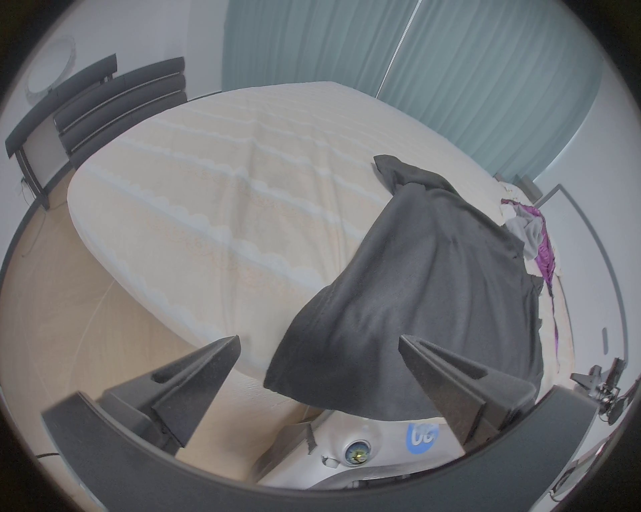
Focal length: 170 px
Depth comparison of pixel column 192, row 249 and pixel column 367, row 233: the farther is pixel column 367, row 233.
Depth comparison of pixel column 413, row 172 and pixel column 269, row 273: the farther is pixel column 413, row 172.
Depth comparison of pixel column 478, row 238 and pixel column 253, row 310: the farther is pixel column 478, row 238.
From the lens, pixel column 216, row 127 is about 233 millimeters away.
